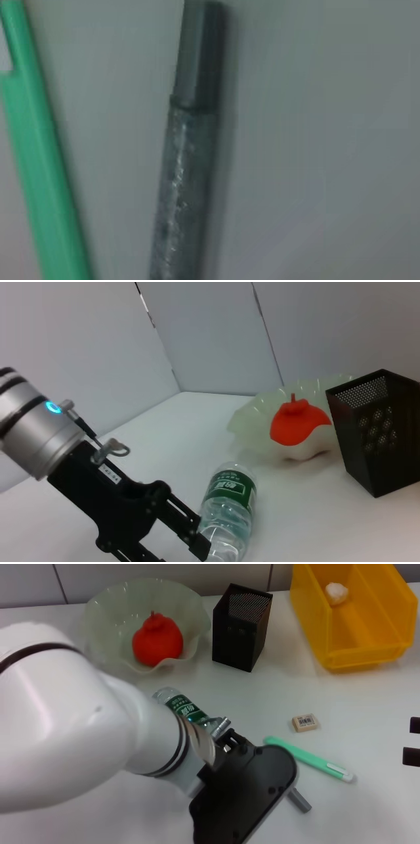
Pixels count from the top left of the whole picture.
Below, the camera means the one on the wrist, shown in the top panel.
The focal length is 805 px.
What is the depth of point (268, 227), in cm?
23.8
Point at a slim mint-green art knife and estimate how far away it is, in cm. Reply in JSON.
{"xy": [40, 155], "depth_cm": 26.1}
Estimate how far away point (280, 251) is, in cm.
23.6
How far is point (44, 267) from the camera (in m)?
0.261
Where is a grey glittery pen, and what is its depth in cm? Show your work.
Position in the image: (182, 197)
Edges: (161, 168), (215, 175)
Span in pixels = sqrt((215 - 161)**2 + (175 - 168)**2) = 54 px
Real span ~ 1.6 cm
Depth = focal length * real span / span in pixels = 805 * 1.6 / 54 = 23.9 cm
